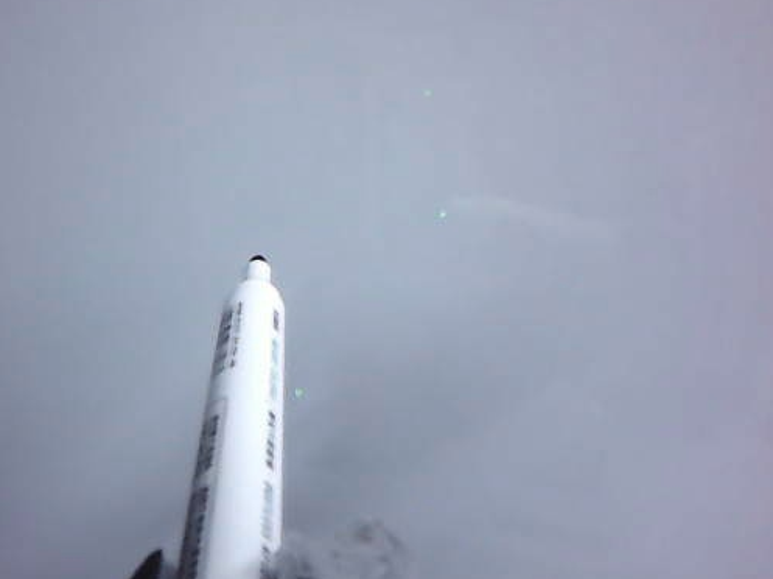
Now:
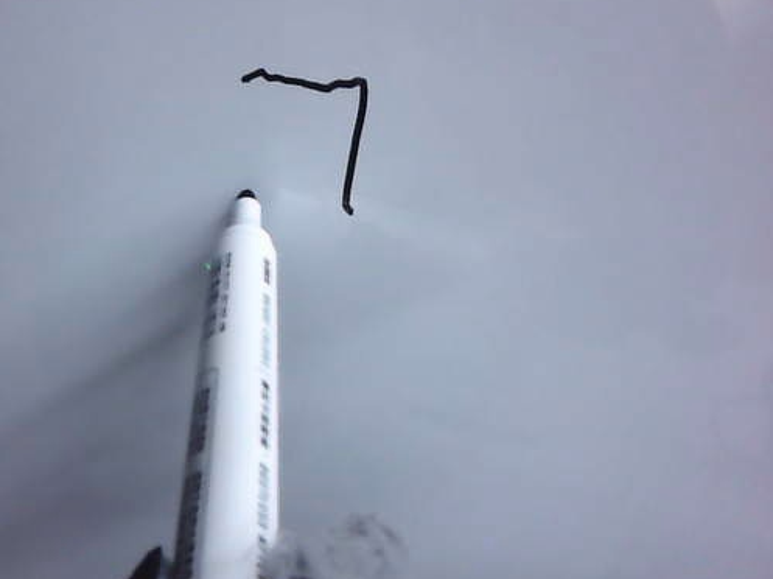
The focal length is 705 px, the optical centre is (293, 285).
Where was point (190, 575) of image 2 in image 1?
on the gripper
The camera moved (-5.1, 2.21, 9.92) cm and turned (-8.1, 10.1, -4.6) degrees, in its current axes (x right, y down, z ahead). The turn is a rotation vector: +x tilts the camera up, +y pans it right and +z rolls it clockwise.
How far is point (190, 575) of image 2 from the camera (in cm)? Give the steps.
Same point in image 1: it moves with the camera, so can't triangulate
Depth ~ 9.2 cm
